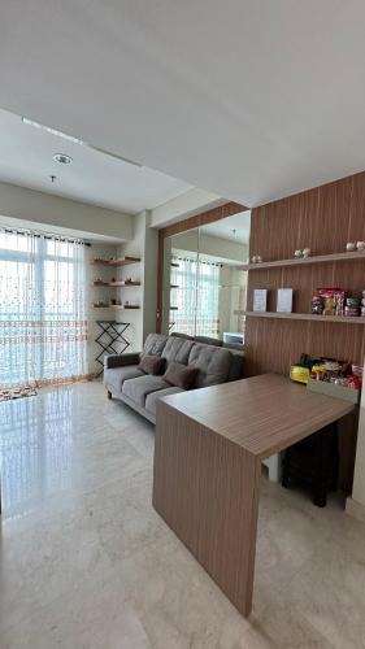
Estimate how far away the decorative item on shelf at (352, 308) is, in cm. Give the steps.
Edges: (352, 296), (352, 317)
Actual size ~ 14.6 cm
Size in the image = 317 - 296 = 21 px
Focal length ~ 280 px
Depth = focal length * actual size / size in the image = 280 * 14.6 / 21 = 194.7 cm
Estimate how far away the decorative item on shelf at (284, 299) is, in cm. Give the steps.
Edges: (285, 288), (283, 313)
Actual size ~ 21.8 cm
Size in the image = sqrt((285 - 283)**2 + (313 - 288)**2) = 25 px
Depth = focal length * actual size / size in the image = 280 * 21.8 / 25 = 244.2 cm
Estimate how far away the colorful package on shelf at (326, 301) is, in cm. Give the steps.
Edges: (311, 301), (344, 301)
Actual size ~ 25.2 cm
Size in the image = 344 - 311 = 33 px
Depth = focal length * actual size / size in the image = 280 * 25.2 / 33 = 213.8 cm
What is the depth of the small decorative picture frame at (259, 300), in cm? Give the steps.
Edges: (260, 288), (260, 312)
Actual size ~ 22.8 cm
Size in the image = 312 - 288 = 24 px
Depth = focal length * actual size / size in the image = 280 * 22.8 / 24 = 266.0 cm
